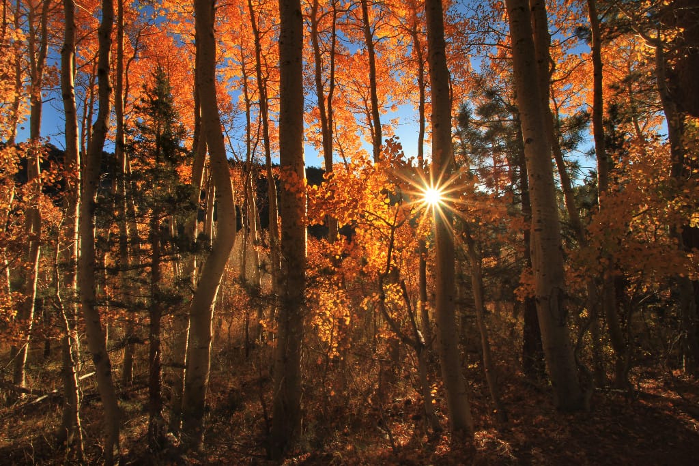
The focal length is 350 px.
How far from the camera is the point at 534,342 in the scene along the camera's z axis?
810 cm

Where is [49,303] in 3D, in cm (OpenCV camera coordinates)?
(-587, 139, 678)

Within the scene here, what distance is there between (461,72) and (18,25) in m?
12.4

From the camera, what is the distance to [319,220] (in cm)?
469

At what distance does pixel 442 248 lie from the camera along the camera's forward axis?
4.53 meters

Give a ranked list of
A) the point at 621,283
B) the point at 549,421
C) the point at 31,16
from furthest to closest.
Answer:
1. the point at 31,16
2. the point at 621,283
3. the point at 549,421

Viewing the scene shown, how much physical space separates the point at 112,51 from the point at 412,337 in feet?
39.2

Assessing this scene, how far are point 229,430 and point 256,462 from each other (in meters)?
2.12

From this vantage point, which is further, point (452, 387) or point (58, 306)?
point (58, 306)

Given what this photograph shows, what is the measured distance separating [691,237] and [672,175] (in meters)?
2.57

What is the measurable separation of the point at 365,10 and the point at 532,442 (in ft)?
30.5

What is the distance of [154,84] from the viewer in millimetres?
9211

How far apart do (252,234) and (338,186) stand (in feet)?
26.9

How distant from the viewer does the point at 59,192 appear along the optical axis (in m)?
6.79

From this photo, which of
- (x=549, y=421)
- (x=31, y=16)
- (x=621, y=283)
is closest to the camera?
(x=549, y=421)

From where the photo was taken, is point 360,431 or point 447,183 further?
point 360,431

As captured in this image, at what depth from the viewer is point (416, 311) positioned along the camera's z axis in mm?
14734

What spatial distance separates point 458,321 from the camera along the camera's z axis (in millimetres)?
10078

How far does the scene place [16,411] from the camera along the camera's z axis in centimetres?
720

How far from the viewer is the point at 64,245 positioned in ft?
25.8

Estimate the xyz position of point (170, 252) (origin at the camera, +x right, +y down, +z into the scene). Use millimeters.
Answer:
(-2989, 330, 5781)

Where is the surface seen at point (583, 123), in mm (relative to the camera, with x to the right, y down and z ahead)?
(5209, -2433, 7723)

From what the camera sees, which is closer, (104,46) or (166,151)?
(104,46)
